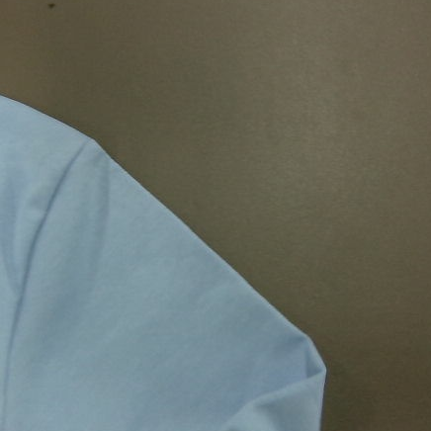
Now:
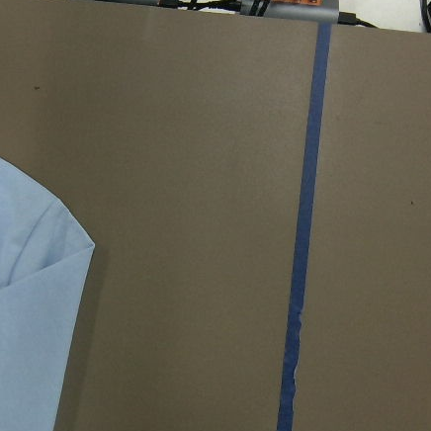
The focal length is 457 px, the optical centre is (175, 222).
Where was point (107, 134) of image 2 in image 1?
[153, 50]
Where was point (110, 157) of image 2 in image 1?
[160, 78]
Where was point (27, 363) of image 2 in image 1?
[59, 392]
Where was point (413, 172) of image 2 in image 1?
out of view
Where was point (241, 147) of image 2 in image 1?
[352, 42]
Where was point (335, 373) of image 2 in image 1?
out of view
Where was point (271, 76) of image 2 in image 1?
out of view
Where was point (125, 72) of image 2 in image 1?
out of view
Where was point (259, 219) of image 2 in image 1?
[400, 137]
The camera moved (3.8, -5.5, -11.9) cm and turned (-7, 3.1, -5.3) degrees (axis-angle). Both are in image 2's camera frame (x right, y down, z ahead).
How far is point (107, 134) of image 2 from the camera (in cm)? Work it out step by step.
In image 1: (153, 50)
Lens distortion: small
With the camera's turn undone = (153, 50) rotated by (7, -3.1, 5.3) degrees = (146, -20)
Parallax in y = -20 − 134 = -154 px
Pixels from centre = -20 − 222 = -242 px
Depth = (focal length × move down − pixels from centre × move ahead) / parallax = (457 × (-5.5) − (-242) × (-11.9)) / (-154) = (-2513.5 − 2879.8) / (-154) = -5393.3 / (-154) = 35.0 cm
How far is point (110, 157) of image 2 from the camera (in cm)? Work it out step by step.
In image 1: (160, 78)
Lens distortion: small
With the camera's turn undone = (160, 78) rotated by (7, -3.1, 5.3) degrees = (151, 11)
Parallax in y = 11 − 157 = -146 px
Pixels from centre = 11 − 222 = -211 px
Depth = (focal length × move down − pixels from centre × move ahead) / parallax = (457 × (-5.5) − (-211) × (-11.9)) / (-146) = (-2513.5 − 2510.9) / (-146) = -5024.4 / (-146) = 34.4 cm
